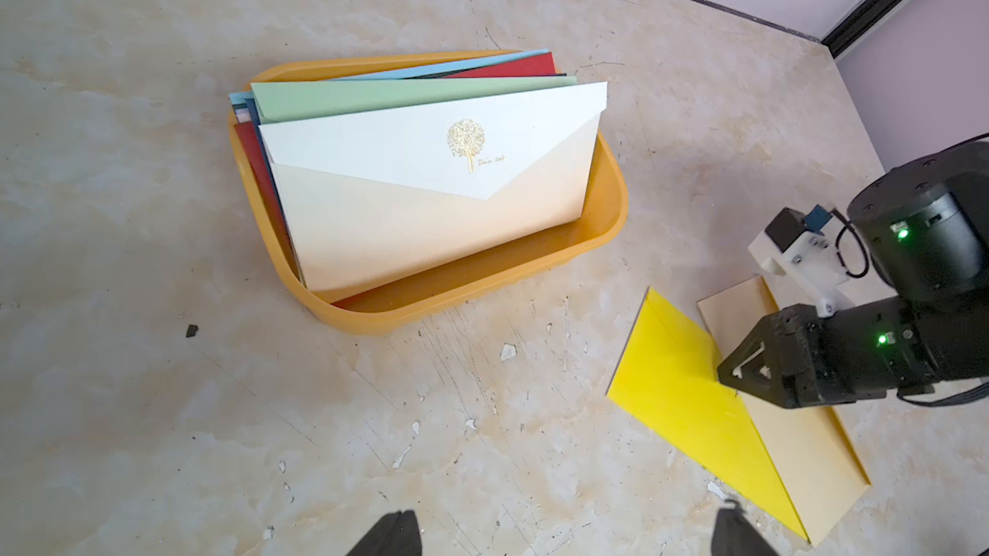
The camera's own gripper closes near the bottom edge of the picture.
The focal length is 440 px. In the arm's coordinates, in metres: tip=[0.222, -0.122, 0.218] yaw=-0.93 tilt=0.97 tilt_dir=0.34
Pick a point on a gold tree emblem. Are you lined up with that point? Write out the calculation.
Gold tree emblem: at (465, 137)
Where the gripper would land if lowered straight down: (417, 519)
Offset right in the image: about -0.010 m (as if seen from straight overhead; perspective puts the point's pixel right of the landing spot)
Offset up in the image: about 0.198 m
Image right, in the arm's axes = (cos(yaw), sin(yaw)) = (cos(-0.93), sin(-0.93)) = (0.598, -0.802)
Image up, in the arm's axes = (-sin(yaw), cos(yaw)) = (0.802, 0.598)
Move = offset right * image right + offset up * image up = -0.010 * (0.598, -0.802) + 0.198 * (0.802, 0.598) = (0.153, 0.126) m
Goal = tip + move = (0.222, -0.122) + (0.153, 0.126) = (0.375, 0.004) m
Length of the move = sqrt(0.153^2 + 0.126^2) = 0.198 m
Lined up (within 0.02 m)? 0.198 >= 0.02, so no
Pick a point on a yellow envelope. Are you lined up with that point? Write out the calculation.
Yellow envelope: at (666, 387)
Where the gripper would land if lowered straight down: (417, 519)
Offset right in the image: about 0.196 m
Offset up in the image: about 0.094 m
Image right, in the arm's axes = (cos(yaw), sin(yaw)) = (cos(-0.93), sin(-0.93)) = (0.598, -0.802)
Image up, in the arm's axes = (-sin(yaw), cos(yaw)) = (0.802, 0.598)
Move = offset right * image right + offset up * image up = 0.196 * (0.598, -0.802) + 0.094 * (0.802, 0.598) = (0.193, -0.101) m
Goal = tip + move = (0.222, -0.122) + (0.193, -0.101) = (0.415, -0.223) m
Length of the move = sqrt(0.193^2 + (-0.101)^2) = 0.218 m
Lined up (within 0.02 m)? 0.218 >= 0.02, so no
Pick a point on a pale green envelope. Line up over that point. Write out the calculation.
Pale green envelope: at (285, 99)
Where the gripper would land if lowered straight down: (417, 519)
Offset right in the image: about -0.105 m
Offset up in the image: about 0.188 m
Image right, in the arm's axes = (cos(yaw), sin(yaw)) = (cos(-0.93), sin(-0.93)) = (0.598, -0.802)
Image up, in the arm's axes = (-sin(yaw), cos(yaw)) = (0.802, 0.598)
Move = offset right * image right + offset up * image up = -0.105 * (0.598, -0.802) + 0.188 * (0.802, 0.598) = (0.088, 0.197) m
Goal = tip + move = (0.222, -0.122) + (0.088, 0.197) = (0.310, 0.075) m
Length of the move = sqrt(0.088^2 + 0.197^2) = 0.216 m
Lined up before the move (within 0.02 m)? 0.216 >= 0.02, so no
